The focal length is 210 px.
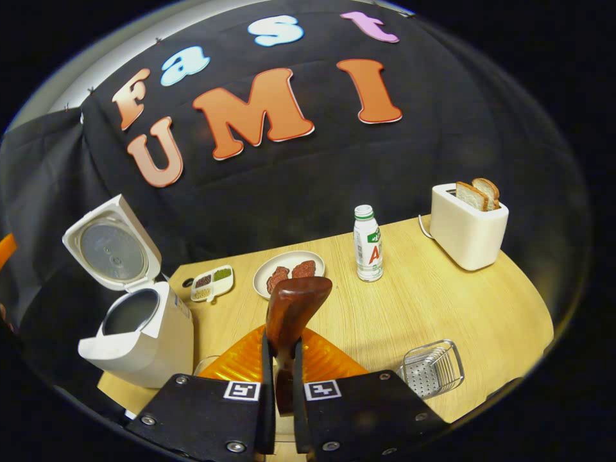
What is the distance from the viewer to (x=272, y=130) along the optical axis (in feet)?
1.937

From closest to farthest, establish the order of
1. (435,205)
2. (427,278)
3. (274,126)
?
(427,278), (435,205), (274,126)

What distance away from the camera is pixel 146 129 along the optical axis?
51.8 centimetres

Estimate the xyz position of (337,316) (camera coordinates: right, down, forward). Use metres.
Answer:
(0.070, 0.208, 0.407)

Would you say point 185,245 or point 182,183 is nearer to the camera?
point 182,183

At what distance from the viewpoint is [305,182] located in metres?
0.693

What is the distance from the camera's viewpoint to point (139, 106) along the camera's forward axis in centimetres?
45.4

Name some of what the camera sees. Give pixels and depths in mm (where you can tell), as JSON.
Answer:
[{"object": "wooden spoon", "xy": [292, 308], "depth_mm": 85}, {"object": "chopstick holder", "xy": [431, 367]}]

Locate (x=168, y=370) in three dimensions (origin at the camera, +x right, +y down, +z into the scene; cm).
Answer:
(-23.2, 28.1, 21.4)

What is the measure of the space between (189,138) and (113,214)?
0.460 meters

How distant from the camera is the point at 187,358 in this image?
0.288 m

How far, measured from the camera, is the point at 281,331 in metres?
0.094

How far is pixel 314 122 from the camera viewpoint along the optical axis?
1.893ft

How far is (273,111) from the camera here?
55.5 cm

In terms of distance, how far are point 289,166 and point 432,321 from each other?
0.644 meters

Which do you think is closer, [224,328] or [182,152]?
[224,328]

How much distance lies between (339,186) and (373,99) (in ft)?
1.236

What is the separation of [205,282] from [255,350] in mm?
664
